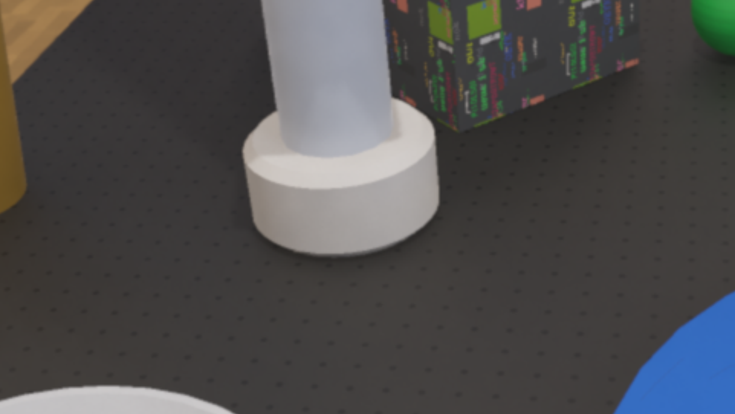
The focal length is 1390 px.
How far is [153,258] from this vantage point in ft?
1.685

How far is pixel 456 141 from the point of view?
571 mm

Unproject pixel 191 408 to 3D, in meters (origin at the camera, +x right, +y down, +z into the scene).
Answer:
(-0.049, 0.056, 0.386)

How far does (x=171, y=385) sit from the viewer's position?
0.445 meters

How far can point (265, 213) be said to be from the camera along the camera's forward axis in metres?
0.505

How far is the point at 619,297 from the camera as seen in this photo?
0.465 m

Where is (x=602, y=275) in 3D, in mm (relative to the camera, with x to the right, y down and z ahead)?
(81, 24, 476)

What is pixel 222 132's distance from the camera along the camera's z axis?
598mm

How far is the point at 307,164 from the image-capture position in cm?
49.2

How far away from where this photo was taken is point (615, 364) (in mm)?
433

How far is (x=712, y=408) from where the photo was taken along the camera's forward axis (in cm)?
39.3
